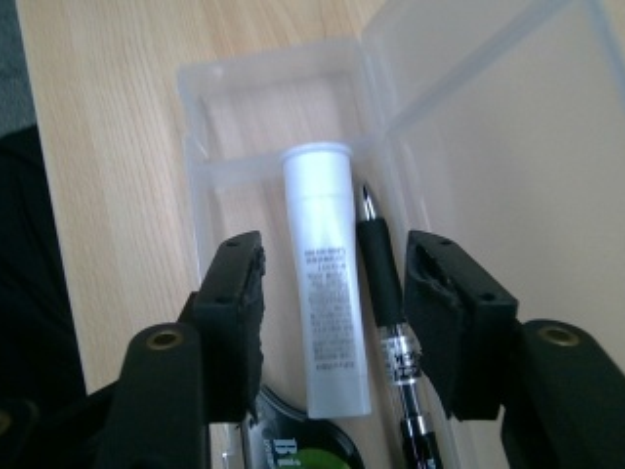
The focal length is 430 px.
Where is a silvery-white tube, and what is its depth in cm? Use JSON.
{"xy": [317, 161], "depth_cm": 14.7}
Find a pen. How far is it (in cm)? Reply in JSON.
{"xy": [401, 346], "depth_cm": 14.4}
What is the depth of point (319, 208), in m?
0.146
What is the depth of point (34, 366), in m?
0.223
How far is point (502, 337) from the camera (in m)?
0.070
